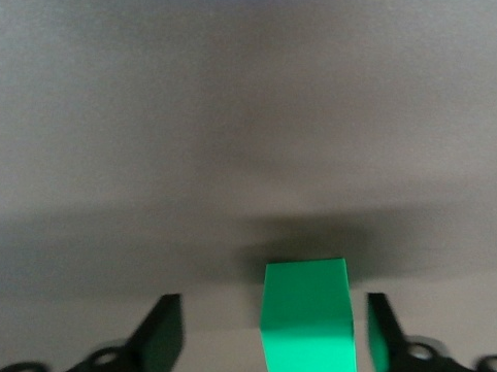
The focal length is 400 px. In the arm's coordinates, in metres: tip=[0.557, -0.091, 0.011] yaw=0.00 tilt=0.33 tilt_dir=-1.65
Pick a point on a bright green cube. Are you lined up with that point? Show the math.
Bright green cube: at (308, 340)
Where the gripper would land: (274, 306)
Offset right in the picture ≈ 0.014 m
Offset up in the picture ≈ 0.006 m (measured parallel to the ground, though from here the point appears below the landing spot)
Picture right, in the arm's axes = (cos(yaw), sin(yaw)) = (cos(0.00), sin(0.00)) = (1.000, 0.000)
Picture up, in the arm's axes = (-sin(yaw), cos(yaw)) = (0.000, 1.000)
Move = offset right * picture right + offset up * picture up = 0.014 * (1.000, 0.000) + 0.006 * (0.000, 1.000) = (0.014, 0.006) m
New position = tip + move = (0.557, -0.091) + (0.014, 0.006) = (0.571, -0.085) m
Length of the move = sqrt(0.014^2 + 0.006^2) = 0.015 m
Lined up (within 0.02 m)? 0.015 < 0.02, so yes
